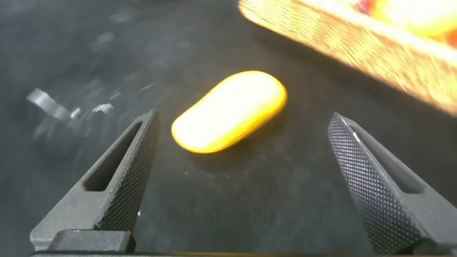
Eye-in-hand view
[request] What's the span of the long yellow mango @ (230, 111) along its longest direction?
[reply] 0.117 m
